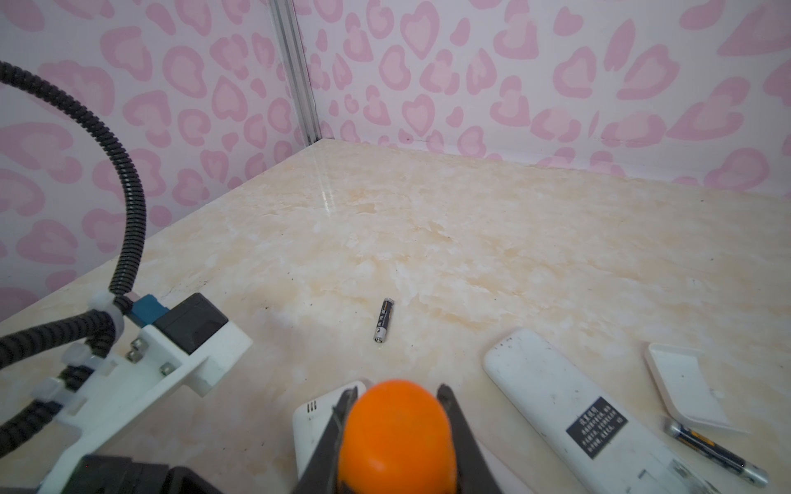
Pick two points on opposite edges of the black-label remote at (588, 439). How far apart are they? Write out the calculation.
Real span ≈ 5.1 cm
Edges: (567, 465), (618, 405)
Apparent span = √((618 − 567)² + (465 − 405)²) = 79 px
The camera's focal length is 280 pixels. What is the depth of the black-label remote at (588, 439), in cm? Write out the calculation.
Distance from the camera = focal length × real span ÷ apparent span = 280 × 5.1 ÷ 79 = 18.1 cm
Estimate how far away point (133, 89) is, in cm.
41.8
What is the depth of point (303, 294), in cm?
29.8
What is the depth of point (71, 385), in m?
0.122
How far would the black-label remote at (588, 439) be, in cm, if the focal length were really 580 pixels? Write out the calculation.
Distance from the camera = focal length × real span ÷ apparent span = 580 × 5.1 ÷ 79 = 37.4 cm
